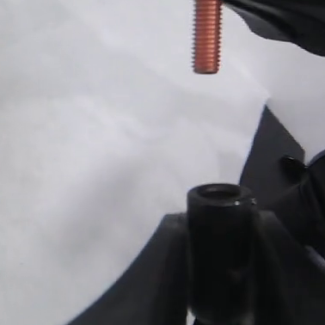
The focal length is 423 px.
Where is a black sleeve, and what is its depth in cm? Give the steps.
Pixel: (220, 230)
Opposite edges: (221, 183), (221, 322)
Size in the image = 322 − 183 = 139 px
True size ≈ 3.5 cm
Distance from the camera = focal length × true size / size in the image = 423 × 3.5 / 139 = 10.7 cm
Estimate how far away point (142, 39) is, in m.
0.576
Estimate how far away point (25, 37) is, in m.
0.415
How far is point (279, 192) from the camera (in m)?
0.626
